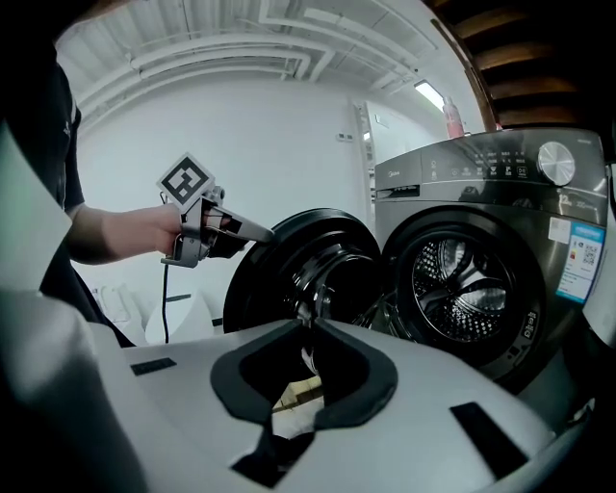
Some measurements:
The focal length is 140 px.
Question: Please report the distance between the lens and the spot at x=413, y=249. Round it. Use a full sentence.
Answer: The camera is separated from the spot at x=413, y=249 by 14 inches.

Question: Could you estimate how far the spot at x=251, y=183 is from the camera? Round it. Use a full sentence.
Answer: Seen from the camera, the spot at x=251, y=183 lies at a depth of 47 inches.

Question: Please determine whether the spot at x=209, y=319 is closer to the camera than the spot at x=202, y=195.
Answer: No

